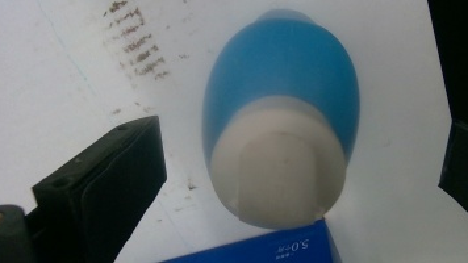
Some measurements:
Operator: The white cap seen at <279, 159>: how wide? Roughly is fine. Tell me briefly.
Robot: Around 3 cm across.
